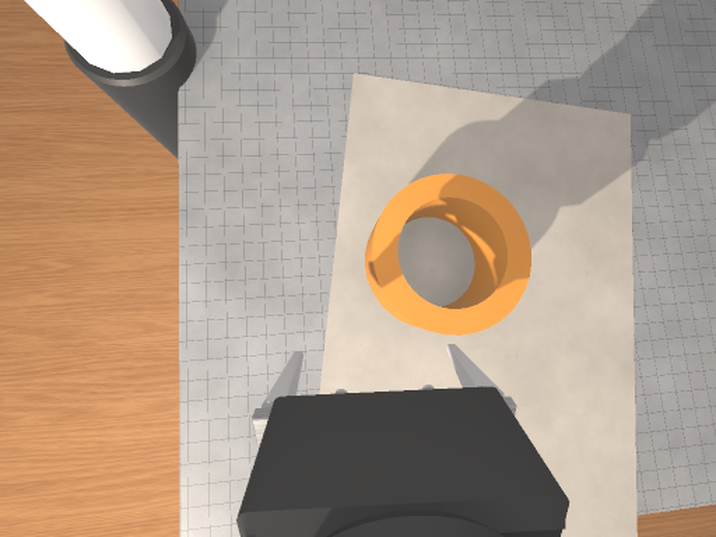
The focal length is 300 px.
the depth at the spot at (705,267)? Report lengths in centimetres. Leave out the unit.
27
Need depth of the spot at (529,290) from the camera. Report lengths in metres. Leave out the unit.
0.25
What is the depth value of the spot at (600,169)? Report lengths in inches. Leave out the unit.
11
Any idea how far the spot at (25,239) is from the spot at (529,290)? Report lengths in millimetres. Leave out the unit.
1397
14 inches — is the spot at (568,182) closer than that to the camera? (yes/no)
yes
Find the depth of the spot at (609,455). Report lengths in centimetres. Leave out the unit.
24
